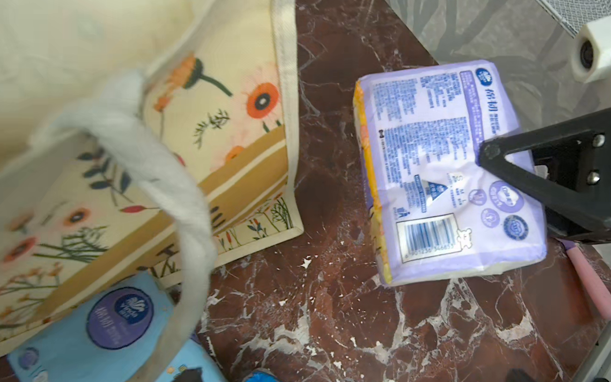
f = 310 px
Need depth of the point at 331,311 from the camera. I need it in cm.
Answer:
35.1 cm
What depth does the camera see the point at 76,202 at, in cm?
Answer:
16.1 cm
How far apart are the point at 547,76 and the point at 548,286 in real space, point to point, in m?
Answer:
0.317 m
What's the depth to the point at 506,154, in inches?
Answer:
7.2 in
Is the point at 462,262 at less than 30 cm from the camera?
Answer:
yes
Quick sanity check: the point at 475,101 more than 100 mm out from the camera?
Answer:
yes
